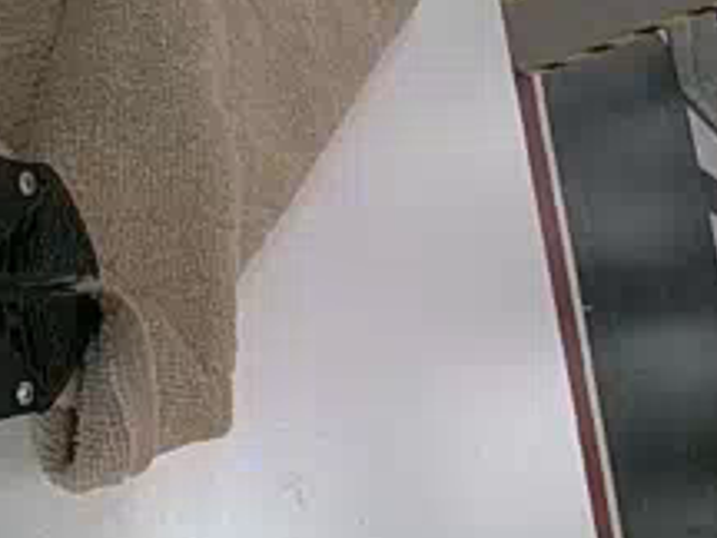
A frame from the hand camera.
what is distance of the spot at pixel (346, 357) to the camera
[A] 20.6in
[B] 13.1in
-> [B]
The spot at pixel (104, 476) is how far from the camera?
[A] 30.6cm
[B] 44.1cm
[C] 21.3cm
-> [C]
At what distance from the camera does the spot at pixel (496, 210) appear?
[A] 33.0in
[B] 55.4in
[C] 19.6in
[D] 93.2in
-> [C]
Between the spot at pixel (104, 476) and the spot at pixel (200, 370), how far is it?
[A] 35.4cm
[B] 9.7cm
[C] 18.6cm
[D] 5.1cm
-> [D]
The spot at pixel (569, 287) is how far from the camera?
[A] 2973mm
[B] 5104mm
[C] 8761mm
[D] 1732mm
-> [A]
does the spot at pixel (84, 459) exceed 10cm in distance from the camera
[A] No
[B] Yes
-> [B]
